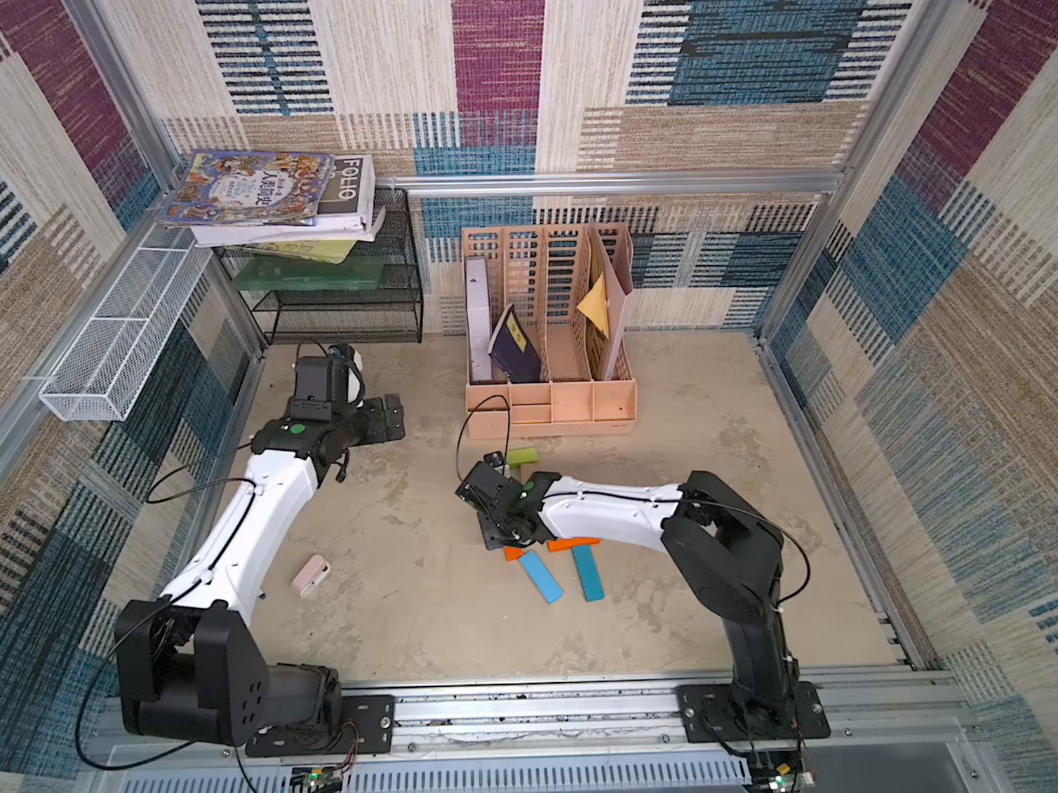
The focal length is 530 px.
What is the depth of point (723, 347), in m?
1.218
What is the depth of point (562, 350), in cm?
119.2
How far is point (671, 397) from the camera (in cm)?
113.5
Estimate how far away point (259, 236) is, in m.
0.818
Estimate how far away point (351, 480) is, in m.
1.007
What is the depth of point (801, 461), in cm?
103.0
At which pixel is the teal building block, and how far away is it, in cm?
(591, 584), 87.6 cm
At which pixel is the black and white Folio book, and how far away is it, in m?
(349, 212), 0.814 m
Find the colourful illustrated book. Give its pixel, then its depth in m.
(233, 188), 0.829 m
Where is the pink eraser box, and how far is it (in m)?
(306, 583), 0.855 m
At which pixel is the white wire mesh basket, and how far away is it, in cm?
(105, 368), 72.1 cm
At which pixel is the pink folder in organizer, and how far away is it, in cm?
(614, 244), 108.9 cm
